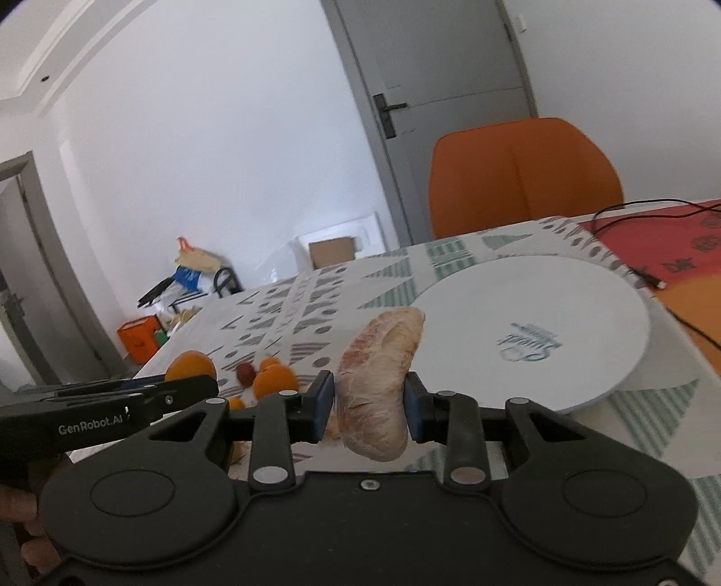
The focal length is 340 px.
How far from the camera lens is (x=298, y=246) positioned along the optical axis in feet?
5.72

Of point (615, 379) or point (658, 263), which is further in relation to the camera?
point (658, 263)

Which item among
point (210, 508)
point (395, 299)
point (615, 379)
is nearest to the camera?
point (210, 508)

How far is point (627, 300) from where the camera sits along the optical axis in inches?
8.29

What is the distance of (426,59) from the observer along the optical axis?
130.3cm

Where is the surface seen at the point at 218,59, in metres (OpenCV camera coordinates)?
(-0.825, -1.296, 1.346)

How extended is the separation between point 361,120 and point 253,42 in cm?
75.5

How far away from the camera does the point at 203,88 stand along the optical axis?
1.43 metres

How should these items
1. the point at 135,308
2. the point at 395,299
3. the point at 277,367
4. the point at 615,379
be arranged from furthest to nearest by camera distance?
1. the point at 135,308
2. the point at 395,299
3. the point at 277,367
4. the point at 615,379

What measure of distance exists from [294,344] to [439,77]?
5.039 ft

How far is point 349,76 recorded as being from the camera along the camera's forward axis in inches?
54.01

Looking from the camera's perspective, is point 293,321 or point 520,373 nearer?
point 520,373

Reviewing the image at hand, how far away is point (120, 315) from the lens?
2.20 metres

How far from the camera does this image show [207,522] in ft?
0.13

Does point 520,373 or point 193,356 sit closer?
point 193,356

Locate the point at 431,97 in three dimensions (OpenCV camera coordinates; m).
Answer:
(0.294, -0.966, 1.395)

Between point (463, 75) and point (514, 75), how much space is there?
0.27 meters

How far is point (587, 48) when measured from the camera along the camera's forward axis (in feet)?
2.31

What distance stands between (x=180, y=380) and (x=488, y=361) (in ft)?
0.71

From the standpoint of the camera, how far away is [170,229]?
183.3 centimetres

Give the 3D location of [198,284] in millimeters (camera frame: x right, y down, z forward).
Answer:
(-968, -81, 1719)

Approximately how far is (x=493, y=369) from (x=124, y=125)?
7.931 ft

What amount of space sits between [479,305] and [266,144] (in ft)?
5.37
